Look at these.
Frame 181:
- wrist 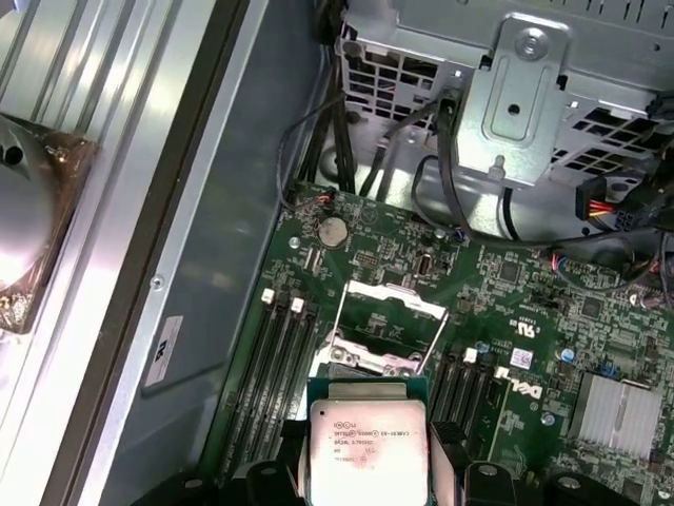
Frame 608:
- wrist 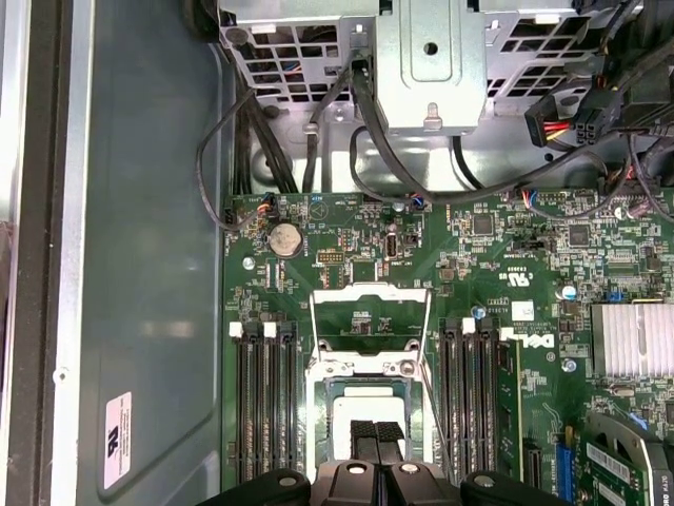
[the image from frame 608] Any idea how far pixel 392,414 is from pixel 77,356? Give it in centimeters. 17.9 cm.
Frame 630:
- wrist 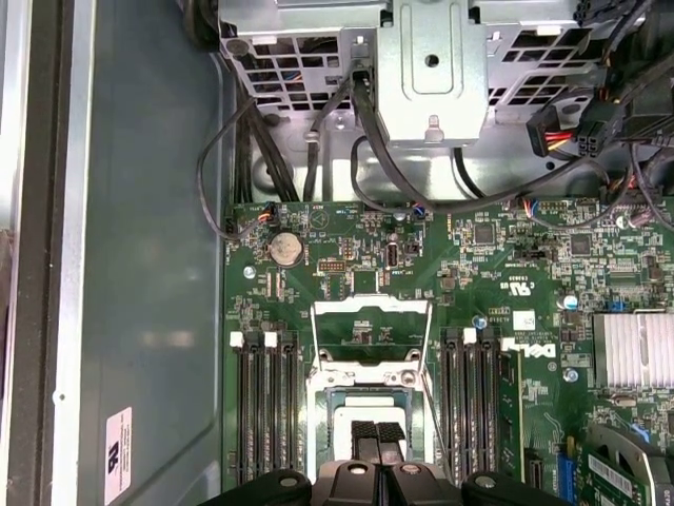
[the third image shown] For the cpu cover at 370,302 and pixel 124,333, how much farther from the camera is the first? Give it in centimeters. 10.2 cm.
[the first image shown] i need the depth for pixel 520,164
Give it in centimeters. 20.7 cm.
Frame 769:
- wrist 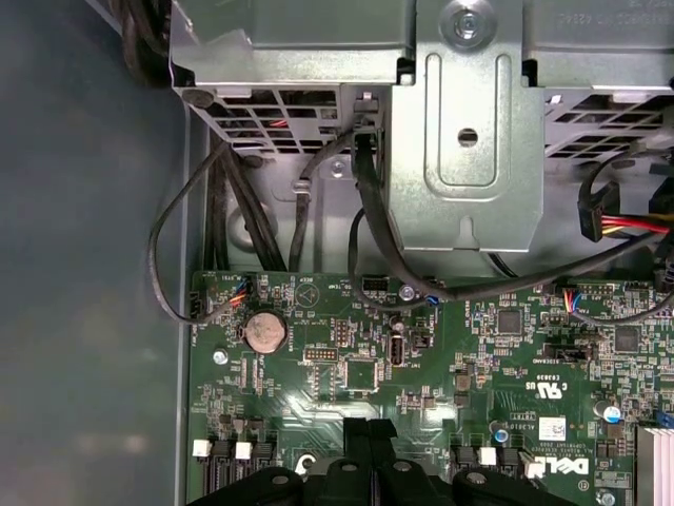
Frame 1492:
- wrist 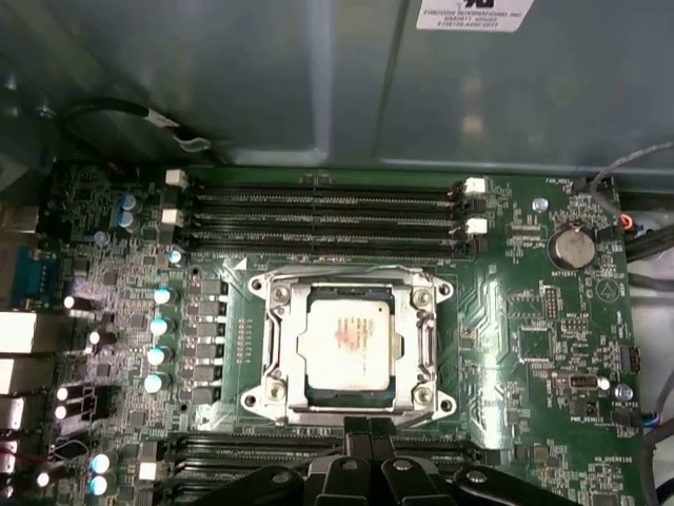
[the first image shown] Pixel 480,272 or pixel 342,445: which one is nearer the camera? Pixel 342,445.
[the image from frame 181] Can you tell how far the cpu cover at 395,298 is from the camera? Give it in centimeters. 28.4 cm.
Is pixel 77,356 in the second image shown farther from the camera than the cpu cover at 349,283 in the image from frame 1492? No.
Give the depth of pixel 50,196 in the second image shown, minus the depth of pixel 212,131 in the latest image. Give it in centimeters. -8.0 cm.
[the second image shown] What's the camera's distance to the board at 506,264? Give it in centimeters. 25.5 cm.
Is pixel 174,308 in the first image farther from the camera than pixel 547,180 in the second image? No.
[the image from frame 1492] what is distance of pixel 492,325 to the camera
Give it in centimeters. 20.8 cm.
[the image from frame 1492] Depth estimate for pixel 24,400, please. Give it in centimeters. 18.4 cm.
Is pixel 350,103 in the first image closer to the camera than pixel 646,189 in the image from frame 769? No.
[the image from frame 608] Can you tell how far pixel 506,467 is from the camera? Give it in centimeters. 23.1 cm.
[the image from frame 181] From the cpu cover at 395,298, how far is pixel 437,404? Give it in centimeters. 7.4 cm.
